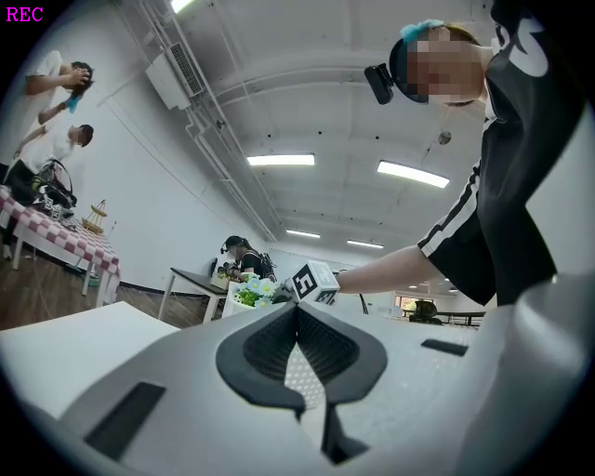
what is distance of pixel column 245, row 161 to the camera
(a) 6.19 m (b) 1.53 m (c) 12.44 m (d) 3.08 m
d
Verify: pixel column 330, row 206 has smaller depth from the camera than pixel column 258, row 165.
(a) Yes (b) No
b
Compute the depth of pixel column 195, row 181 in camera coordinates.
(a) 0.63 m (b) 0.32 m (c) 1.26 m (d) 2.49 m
d
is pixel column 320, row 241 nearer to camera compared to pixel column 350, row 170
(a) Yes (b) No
b
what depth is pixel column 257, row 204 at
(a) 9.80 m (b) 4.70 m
b
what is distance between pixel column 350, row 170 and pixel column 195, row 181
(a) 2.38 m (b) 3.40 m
b
